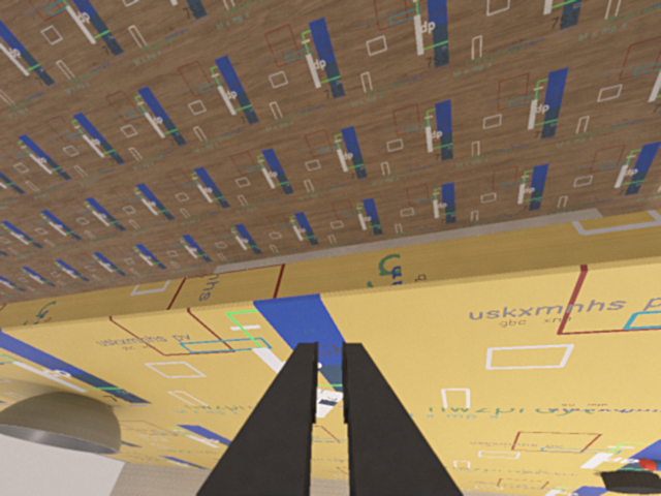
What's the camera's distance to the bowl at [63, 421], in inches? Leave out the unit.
12.6
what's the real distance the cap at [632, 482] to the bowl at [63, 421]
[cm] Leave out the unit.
64.8
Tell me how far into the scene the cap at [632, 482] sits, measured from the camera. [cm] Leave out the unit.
35.5
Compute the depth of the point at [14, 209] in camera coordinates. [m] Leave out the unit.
1.247
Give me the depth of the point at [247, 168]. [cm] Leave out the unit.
99.2
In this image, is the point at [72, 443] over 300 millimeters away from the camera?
Yes
